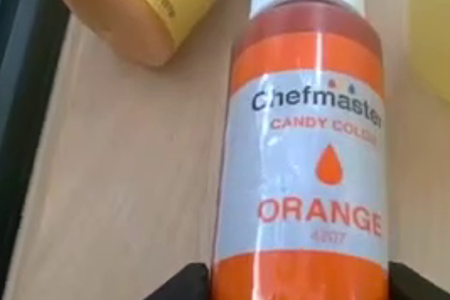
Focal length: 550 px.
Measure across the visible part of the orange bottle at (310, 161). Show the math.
True size ≈ 2.9 cm
Endpoints: (225, 161), (385, 161)
Apparent size = 385 - 225 = 160 px
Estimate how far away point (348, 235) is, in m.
0.089
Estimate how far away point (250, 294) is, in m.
0.085
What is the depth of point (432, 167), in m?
0.133
